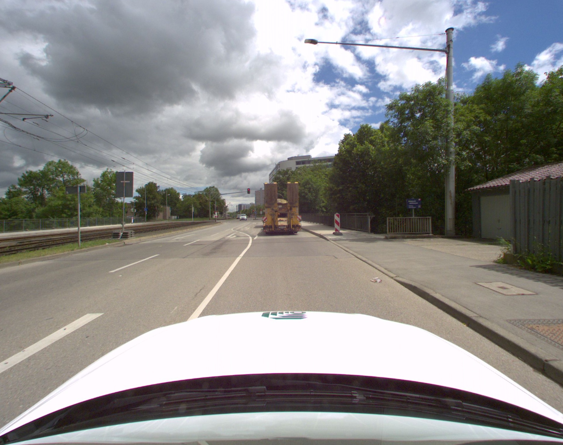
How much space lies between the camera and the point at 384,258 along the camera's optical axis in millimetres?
8291

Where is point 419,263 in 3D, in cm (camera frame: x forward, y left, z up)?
(736, -372, -106)

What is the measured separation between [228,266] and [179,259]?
235 cm

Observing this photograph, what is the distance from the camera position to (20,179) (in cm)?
4728

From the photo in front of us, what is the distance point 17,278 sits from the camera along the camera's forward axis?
6884mm

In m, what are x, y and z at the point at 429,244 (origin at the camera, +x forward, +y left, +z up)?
(11.40, -6.18, -0.88)

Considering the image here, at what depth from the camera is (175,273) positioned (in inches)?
280

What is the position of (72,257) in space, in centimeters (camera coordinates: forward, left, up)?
(1039, 796, -129)

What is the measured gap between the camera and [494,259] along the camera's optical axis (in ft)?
23.3

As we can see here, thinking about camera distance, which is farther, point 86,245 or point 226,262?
point 86,245

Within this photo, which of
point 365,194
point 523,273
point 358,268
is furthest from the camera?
point 365,194

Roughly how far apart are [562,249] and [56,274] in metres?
11.9

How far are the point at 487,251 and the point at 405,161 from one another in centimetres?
762

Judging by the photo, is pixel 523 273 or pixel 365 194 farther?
pixel 365 194

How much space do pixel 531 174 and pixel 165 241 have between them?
18768 mm

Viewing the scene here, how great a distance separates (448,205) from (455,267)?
32.0 ft

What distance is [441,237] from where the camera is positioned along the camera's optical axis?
1406 centimetres

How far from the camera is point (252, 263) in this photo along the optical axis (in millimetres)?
8159

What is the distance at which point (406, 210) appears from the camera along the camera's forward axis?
1710cm

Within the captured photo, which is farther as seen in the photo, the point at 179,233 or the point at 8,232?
the point at 8,232

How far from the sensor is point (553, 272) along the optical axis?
5605 millimetres

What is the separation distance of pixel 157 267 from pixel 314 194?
156 ft

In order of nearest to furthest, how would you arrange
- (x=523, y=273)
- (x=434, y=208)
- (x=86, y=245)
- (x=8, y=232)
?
(x=523, y=273), (x=86, y=245), (x=434, y=208), (x=8, y=232)
